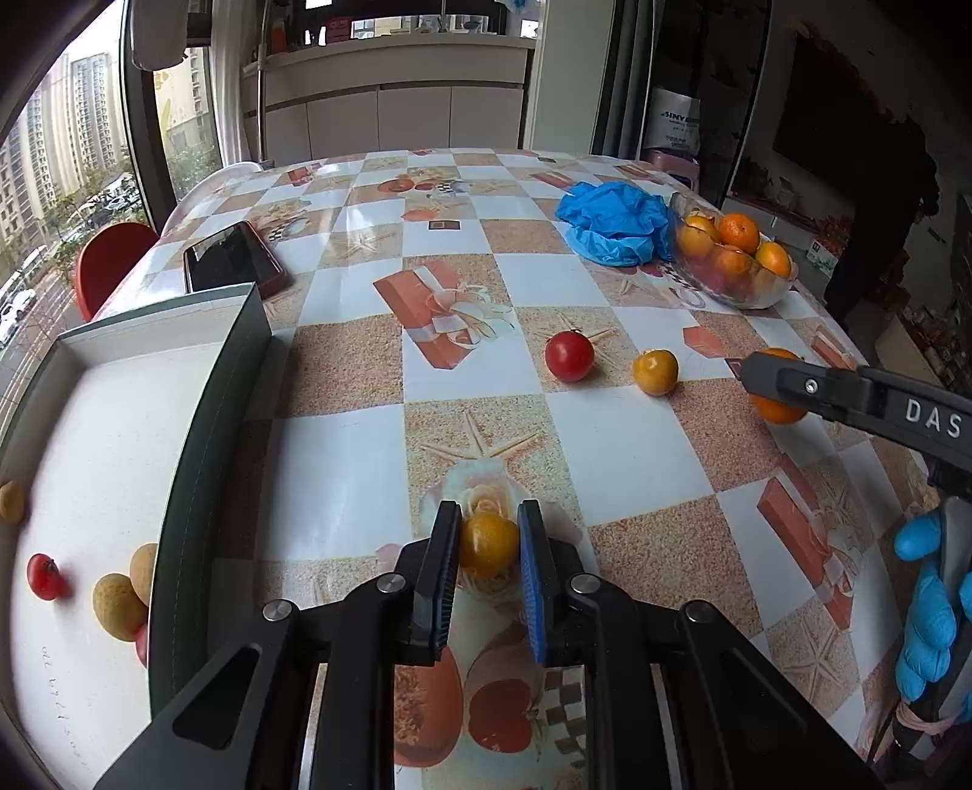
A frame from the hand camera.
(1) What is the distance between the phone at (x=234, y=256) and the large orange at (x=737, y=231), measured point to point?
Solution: approximately 40.9 cm
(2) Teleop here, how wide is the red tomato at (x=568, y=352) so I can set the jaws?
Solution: approximately 2.3 cm
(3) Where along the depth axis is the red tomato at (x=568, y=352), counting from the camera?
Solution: approximately 16.4 cm
